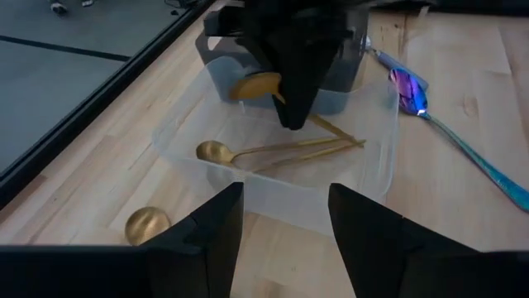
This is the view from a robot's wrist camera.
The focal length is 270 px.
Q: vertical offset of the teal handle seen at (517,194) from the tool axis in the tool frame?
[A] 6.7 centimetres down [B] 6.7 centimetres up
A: A
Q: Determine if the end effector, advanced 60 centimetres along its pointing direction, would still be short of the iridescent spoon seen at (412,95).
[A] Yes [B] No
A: B
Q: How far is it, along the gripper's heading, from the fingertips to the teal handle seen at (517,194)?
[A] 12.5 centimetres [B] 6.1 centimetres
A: A
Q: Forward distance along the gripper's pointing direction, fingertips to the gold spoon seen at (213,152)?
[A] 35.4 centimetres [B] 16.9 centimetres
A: B
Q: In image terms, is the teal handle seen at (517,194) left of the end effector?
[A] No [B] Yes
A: A
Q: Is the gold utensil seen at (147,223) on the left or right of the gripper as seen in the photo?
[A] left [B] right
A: A
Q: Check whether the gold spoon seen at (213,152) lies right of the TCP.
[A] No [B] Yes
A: A
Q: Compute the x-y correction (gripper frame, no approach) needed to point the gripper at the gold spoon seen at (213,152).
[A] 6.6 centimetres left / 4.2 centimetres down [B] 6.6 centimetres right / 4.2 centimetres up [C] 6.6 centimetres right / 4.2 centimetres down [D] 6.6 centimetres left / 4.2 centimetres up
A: A
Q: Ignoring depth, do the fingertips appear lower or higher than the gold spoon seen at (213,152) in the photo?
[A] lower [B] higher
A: A
